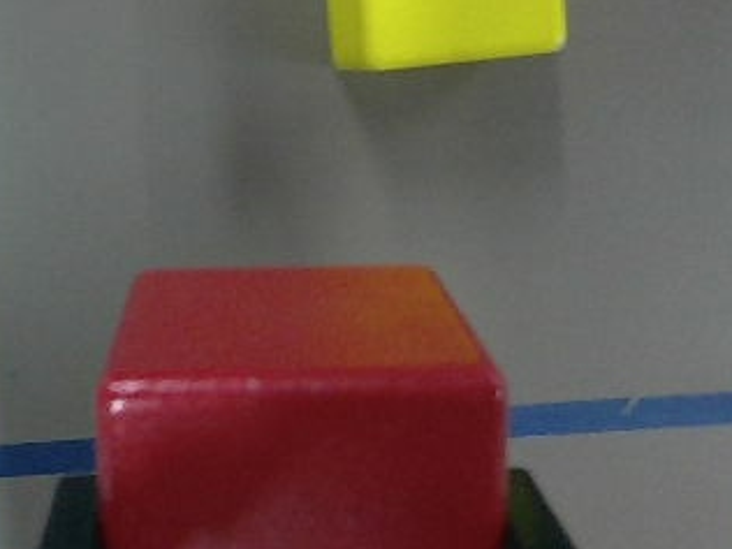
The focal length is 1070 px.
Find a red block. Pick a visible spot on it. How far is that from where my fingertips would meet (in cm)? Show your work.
Where the fingertips would meet: at (288, 529), depth: about 16.0 cm
Red block: at (304, 420), depth: about 13.2 cm
Forward = object depth - fingertip depth = 13.2 - 16.0 = -2.8 cm
Right of the fingertips: about 0.0 cm
Down from the fingertips: about -2.4 cm
Distance = sqrt(forward^2 + right^2 + down^2) = sqrt((-2.8)^2 + 0.0^2 + (-2.4)^2) = 3.7 cm
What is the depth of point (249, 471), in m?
0.133
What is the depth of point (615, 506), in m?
0.322
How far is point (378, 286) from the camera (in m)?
0.164
